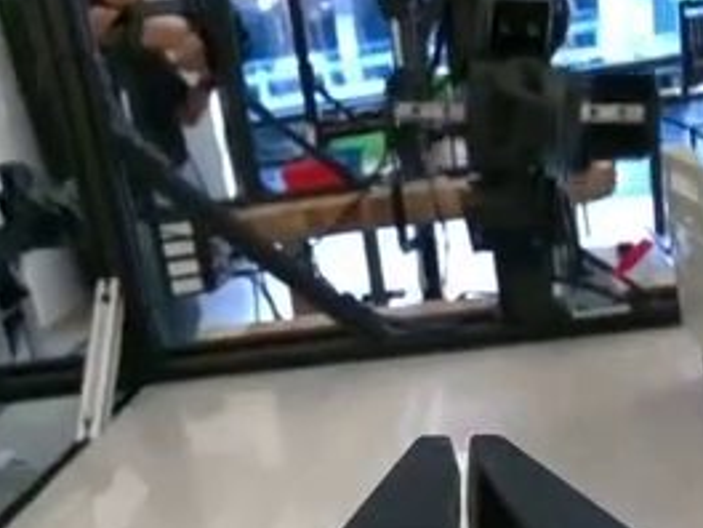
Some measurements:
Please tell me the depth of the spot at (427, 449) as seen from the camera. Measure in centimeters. Estimated at 9.9 cm.
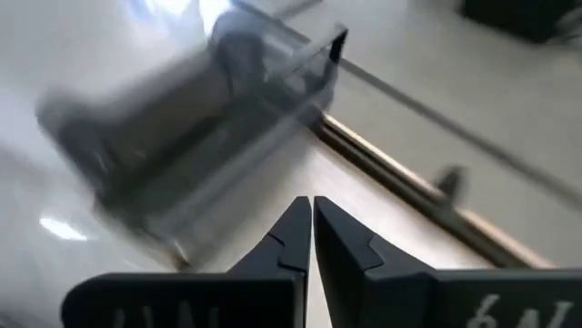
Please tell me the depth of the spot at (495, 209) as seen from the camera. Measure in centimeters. Estimated at 129.2 cm.
